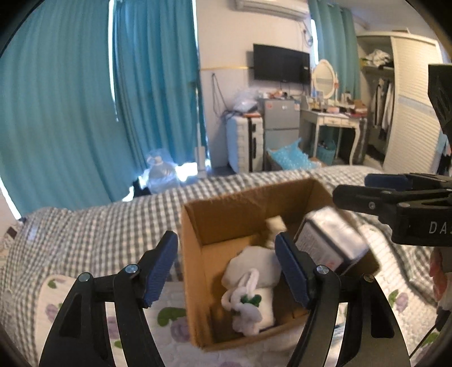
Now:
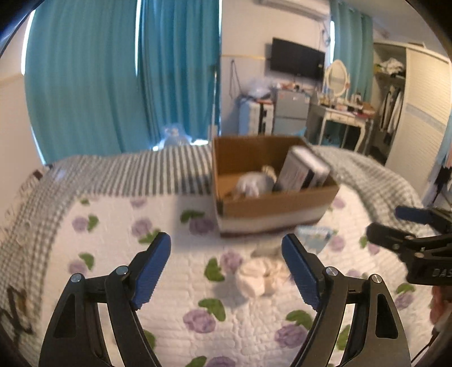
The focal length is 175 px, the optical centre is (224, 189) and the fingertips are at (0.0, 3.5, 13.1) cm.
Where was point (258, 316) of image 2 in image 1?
out of view
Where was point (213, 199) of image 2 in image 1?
[195, 293]
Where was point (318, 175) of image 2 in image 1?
[355, 261]
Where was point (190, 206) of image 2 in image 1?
[168, 303]
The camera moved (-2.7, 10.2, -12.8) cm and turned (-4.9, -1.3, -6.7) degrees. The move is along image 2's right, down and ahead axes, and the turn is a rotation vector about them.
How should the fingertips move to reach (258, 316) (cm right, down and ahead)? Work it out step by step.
Match in image 1: out of view, so can't triangulate
Depth by eye ≈ 20.2 cm
Right of the camera ≈ 5.0 cm
Down from the camera ≈ 18.5 cm
From the fingertips = (right, down, depth) - fingertips = (5.0, 18.5, 20.2) - (0.0, 3.5, 13.1) = (5.0, 15.0, 7.1) cm
Between the fingers? no
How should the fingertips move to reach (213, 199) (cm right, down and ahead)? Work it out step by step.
Match in image 1: (195, 293)
Lens distortion: too large to triangulate
Depth by eye ≈ 37.5 cm
Right of the camera ≈ -2.2 cm
Down from the camera ≈ 2.2 cm
From the fingertips = (right, down, depth) - fingertips = (-2.2, 2.2, 37.5) - (0.0, 3.5, 13.1) = (-2.2, -1.3, 24.4) cm
Between the fingers? no
